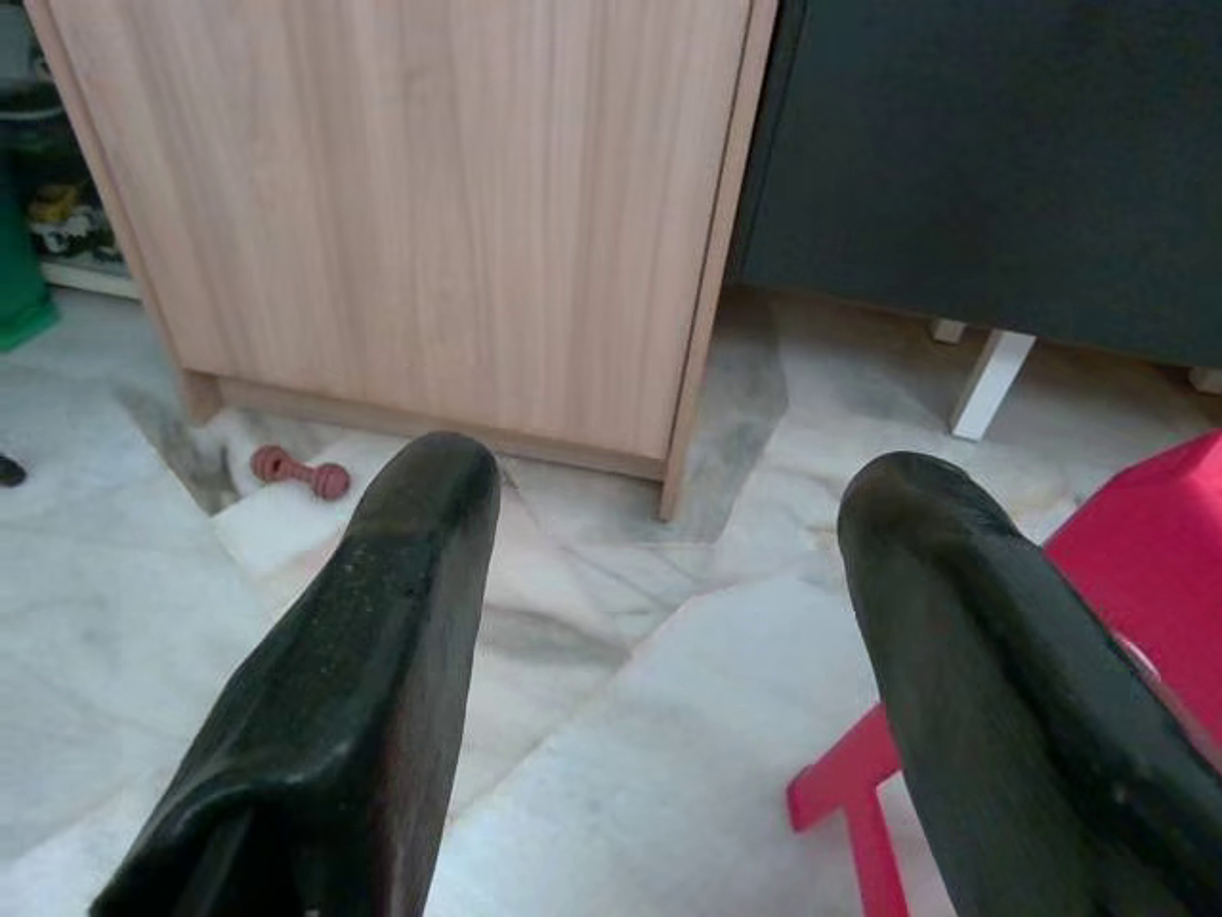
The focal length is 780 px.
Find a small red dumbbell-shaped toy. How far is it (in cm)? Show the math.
Position in the image: (273, 463)
Endpoints: (252, 457), (348, 487)
Apparent span = √((348 − 252)² + (487 − 457)²) = 101 px
True span ≈ 11.2 cm
Distance = focal length × true span ÷ apparent span = 780 × 11.2 ÷ 101 = 86.5 cm
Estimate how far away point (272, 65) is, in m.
0.598
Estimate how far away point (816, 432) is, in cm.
99.1
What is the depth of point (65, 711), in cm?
64.1
